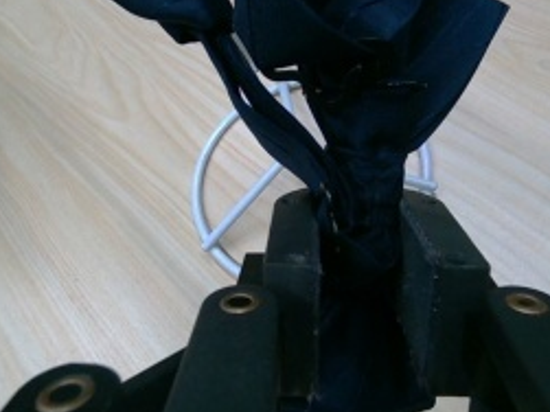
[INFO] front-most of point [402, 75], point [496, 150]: Point [402, 75].
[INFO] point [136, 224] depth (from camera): 28.7 cm.
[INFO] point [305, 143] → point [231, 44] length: 2.2 cm.
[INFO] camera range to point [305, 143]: 8.9 cm.
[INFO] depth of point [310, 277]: 7.5 cm.
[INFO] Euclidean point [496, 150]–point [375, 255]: 19.3 cm.
